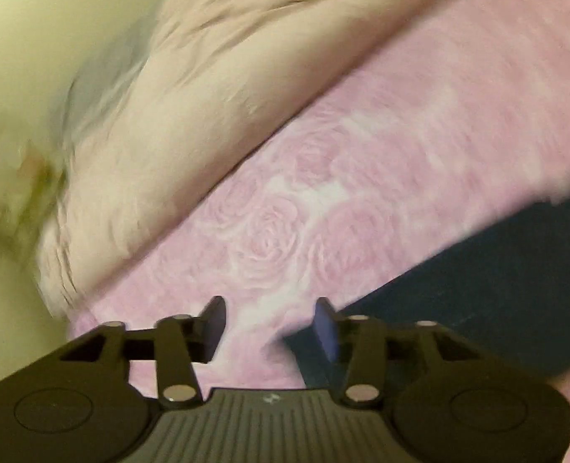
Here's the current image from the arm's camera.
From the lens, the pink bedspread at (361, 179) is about 0.376 meters away.
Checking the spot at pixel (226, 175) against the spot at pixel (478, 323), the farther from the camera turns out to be the spot at pixel (226, 175).
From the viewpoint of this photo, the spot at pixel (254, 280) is 0.381 meters away.
